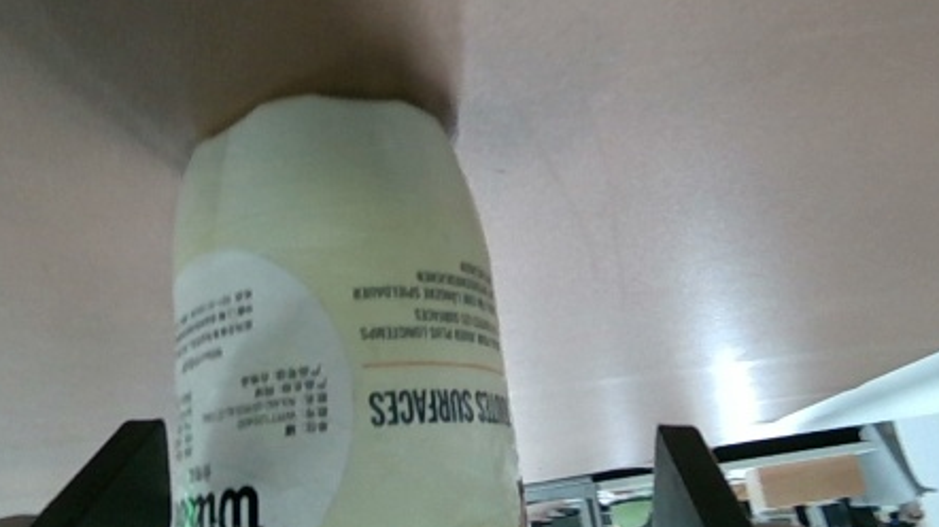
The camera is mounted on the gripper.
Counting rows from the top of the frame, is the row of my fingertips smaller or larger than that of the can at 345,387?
Larger.

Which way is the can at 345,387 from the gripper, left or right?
Left.

